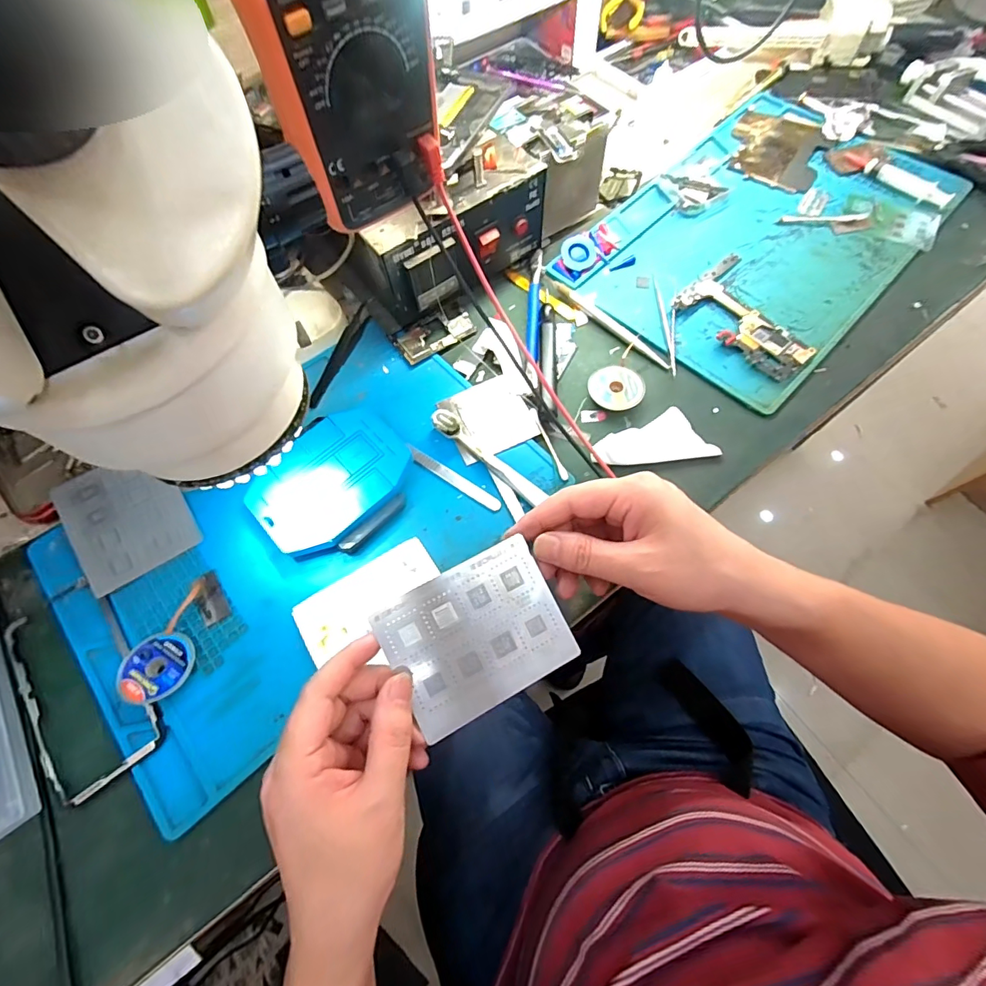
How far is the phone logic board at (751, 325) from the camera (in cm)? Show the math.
Edges: (701, 277), (788, 379)
True size across the view ≈ 12.0 cm
Size in the image = sqrt((788 - 701)^2 + (379 - 277)^2) = 134 px
Focal length ≈ 470 px
Distance from the camera = focal length * true size / size in the image = 470 * 12.0 / 134 = 42.1 cm
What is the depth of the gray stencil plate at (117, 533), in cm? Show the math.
Edges: (71, 549), (182, 493)
True size across the view ≈ 9.6 cm
Size in the image = sqrt((182 - 71)^2 + (549 - 493)^2) = 124 px
Distance from the camera = focal length * true size / size in the image = 470 * 9.6 / 124 = 36.4 cm
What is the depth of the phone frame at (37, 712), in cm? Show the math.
Edges: (10, 622), (122, 776)
True size across the view ≈ 12.9 cm
Size in the image = sqrt((122 - 10)^2 + (776 - 622)^2) = 190 px
Distance from the camera = focal length * true size / size in the image = 470 * 12.9 / 190 = 31.9 cm
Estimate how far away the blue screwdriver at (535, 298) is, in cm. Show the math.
Edges: (538, 250), (533, 358)
True size across the view ≈ 10.0 cm
Size in the image = sqrt((538 - 533)^2 + (358 - 250)^2) = 108 px
Distance from the camera = focal length * true size / size in the image = 470 * 10.0 / 108 = 43.5 cm
